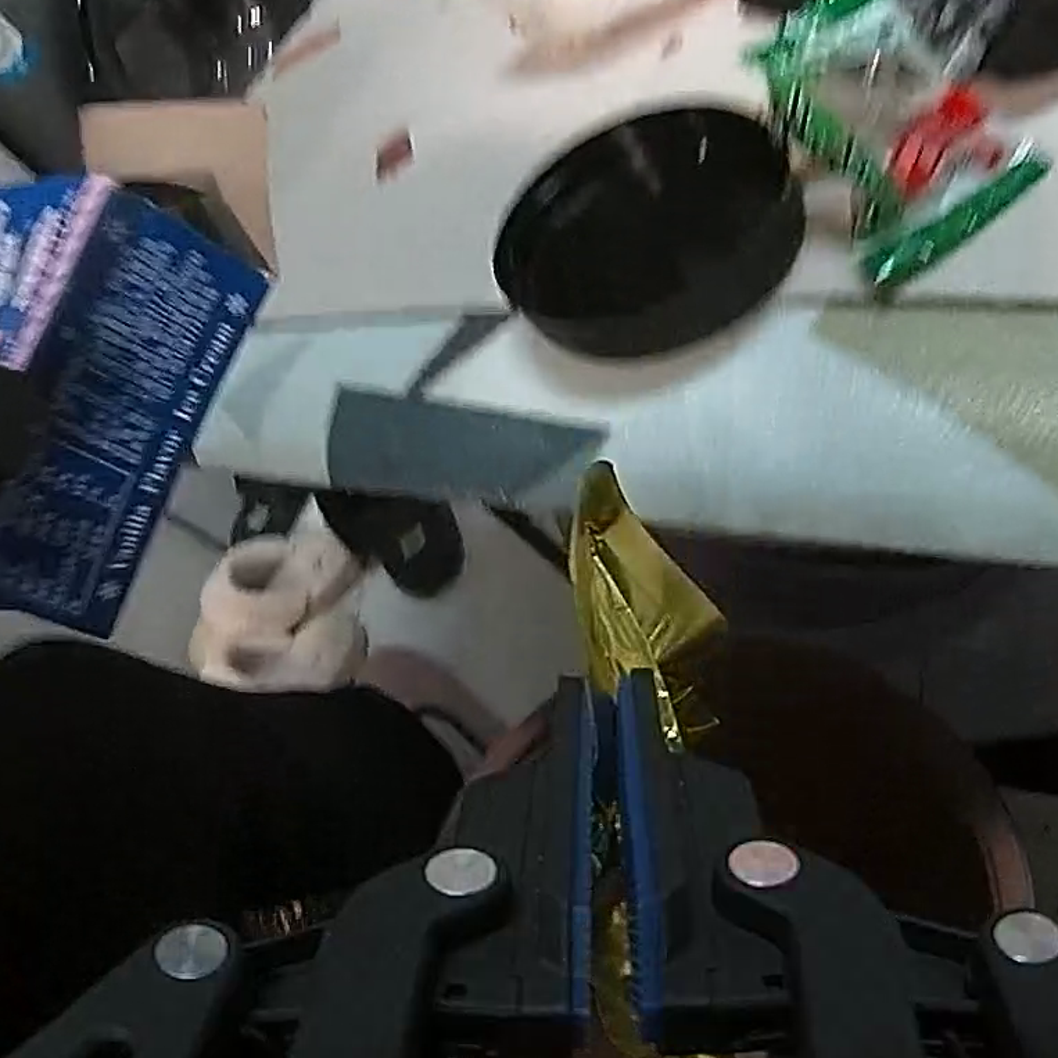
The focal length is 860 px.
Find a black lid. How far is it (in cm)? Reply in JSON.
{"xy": [653, 230], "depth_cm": 25.0}
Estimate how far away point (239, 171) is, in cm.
15.0
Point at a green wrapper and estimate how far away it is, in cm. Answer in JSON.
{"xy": [889, 78], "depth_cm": 20.2}
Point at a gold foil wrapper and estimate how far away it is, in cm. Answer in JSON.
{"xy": [639, 605], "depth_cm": 14.8}
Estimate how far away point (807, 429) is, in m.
0.207
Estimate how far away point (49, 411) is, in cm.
13.1
